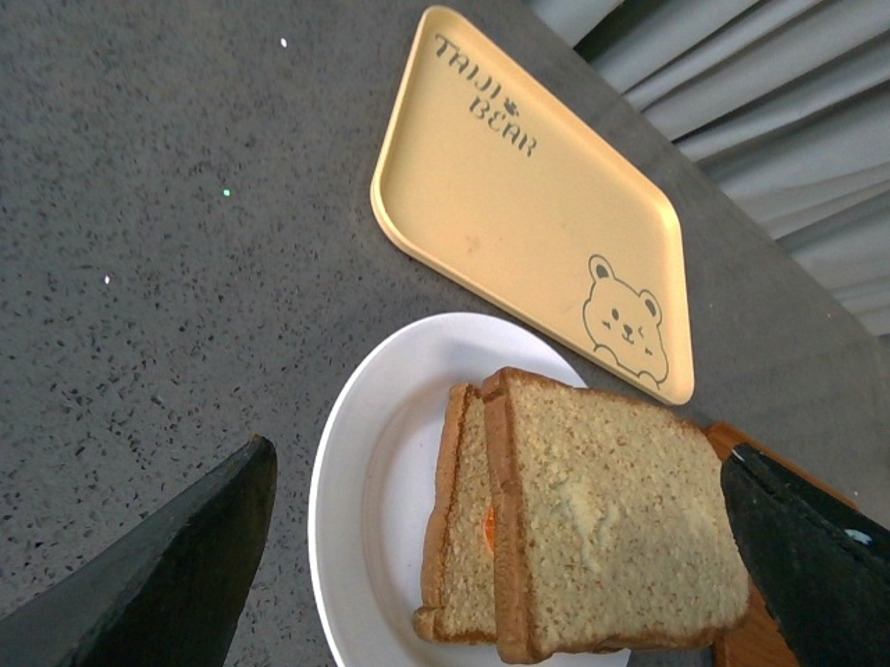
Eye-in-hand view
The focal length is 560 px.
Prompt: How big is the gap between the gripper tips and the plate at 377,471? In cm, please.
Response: roughly 15.9 centimetres

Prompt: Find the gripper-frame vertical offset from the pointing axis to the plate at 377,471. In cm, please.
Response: down 10.7 centimetres

